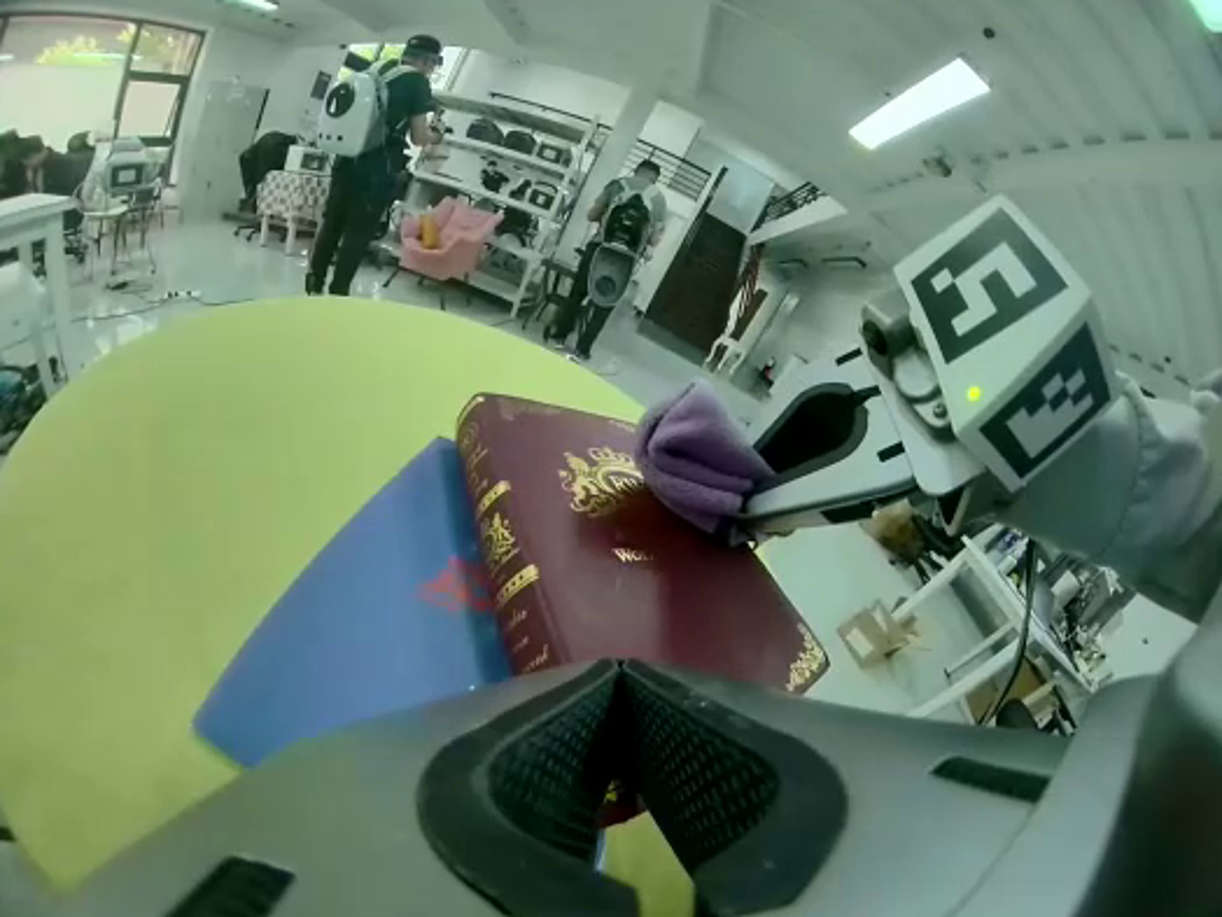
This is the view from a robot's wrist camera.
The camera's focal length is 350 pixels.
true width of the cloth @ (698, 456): 58 mm
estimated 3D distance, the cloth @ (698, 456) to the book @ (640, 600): 84 mm
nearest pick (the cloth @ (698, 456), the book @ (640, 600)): the book
